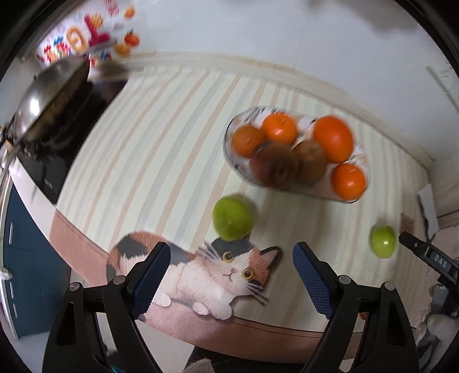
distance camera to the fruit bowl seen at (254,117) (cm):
29.6
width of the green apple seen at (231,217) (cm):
5.1
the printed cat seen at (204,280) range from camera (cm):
23.8
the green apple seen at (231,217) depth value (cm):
21.9
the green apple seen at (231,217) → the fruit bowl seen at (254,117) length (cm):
18.9
